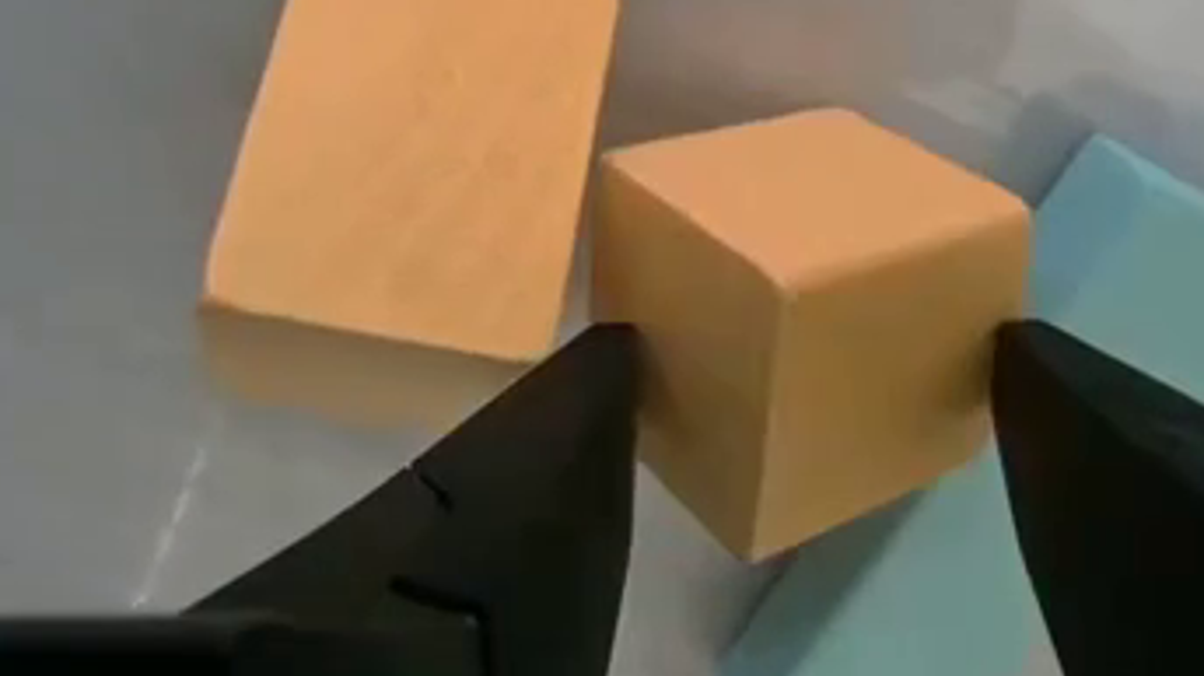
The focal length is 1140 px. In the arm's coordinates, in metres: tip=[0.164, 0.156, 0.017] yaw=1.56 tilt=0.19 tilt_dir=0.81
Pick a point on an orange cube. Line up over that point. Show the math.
Orange cube: at (806, 299)
Where the gripper would land: (846, 386)
Error right in the image ≈ -0.006 m
Error up in the image ≈ 0.016 m
Image right, in the arm's axes = (cos(yaw), sin(yaw)) = (cos(1.56), sin(1.56)) = (0.011, 1.000)
Image up, in the arm's axes = (-sin(yaw), cos(yaw)) = (-1.000, 0.011)
Move = error right × image right + error up × image up = -0.006 × (0.011, 1.000) + 0.016 × (-1.000, 0.011) = (-0.016, -0.006) m
Goal = tip + move = (0.164, 0.156) + (-0.016, -0.006) = (0.148, 0.150) m
Length of the move = √((-0.016)² + (-0.006)²) = 0.017 m
Already lined up (within 0.02 m)? 0.017 < 0.02, so yes
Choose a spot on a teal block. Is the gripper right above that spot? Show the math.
Teal block: at (1160, 250)
Where the gripper would land: (846, 386)
Error right in the image ≈ 0.041 m
Error up in the image ≈ 0.001 m
Image right, in the arm's axes = (cos(yaw), sin(yaw)) = (cos(1.56), sin(1.56)) = (0.011, 1.000)
Image up, in the arm's axes = (-sin(yaw), cos(yaw)) = (-1.000, 0.011)
Move = error right × image right + error up × image up = 0.041 × (0.011, 1.000) + 0.001 × (-1.000, 0.011) = (-0.001, 0.041) m
Goal = tip + move = (0.164, 0.156) + (-0.001, 0.041) = (0.163, 0.197) m
Length of the move = √((-0.001)² + 0.041²) = 0.041 m
Lined up (within 0.02 m)? 0.041 ≥ 0.02, so no
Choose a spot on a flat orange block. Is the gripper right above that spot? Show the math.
Flat orange block: at (411, 124)
Where the gripper would land: (846, 386)
Error right in the image ≈ -0.037 m
Error up in the image ≈ 0.027 m
Image right, in the arm's axes = (cos(yaw), sin(yaw)) = (cos(1.56), sin(1.56)) = (0.011, 1.000)
Image up, in the arm's axes = (-sin(yaw), cos(yaw)) = (-1.000, 0.011)
Move = error right × image right + error up × image up = -0.037 × (0.011, 1.000) + 0.027 × (-1.000, 0.011) = (-0.027, -0.037) m
Goal = tip + move = (0.164, 0.156) + (-0.027, -0.037) = (0.137, 0.119) m
Length of the move = √((-0.027)² + (-0.037)²) = 0.046 m
Lined up (within 0.02 m)? 0.046 ≥ 0.02, so no
